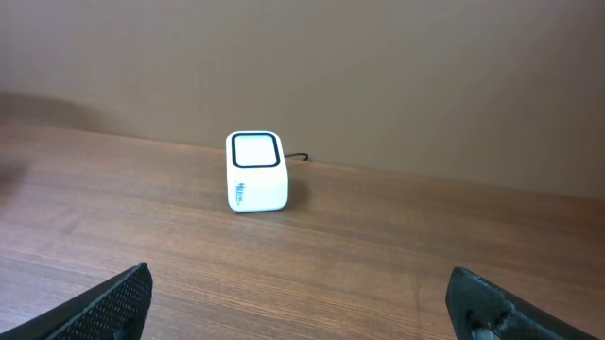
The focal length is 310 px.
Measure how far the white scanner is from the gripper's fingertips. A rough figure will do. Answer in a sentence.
The straight-line distance between the gripper tips and the white scanner is 14in.
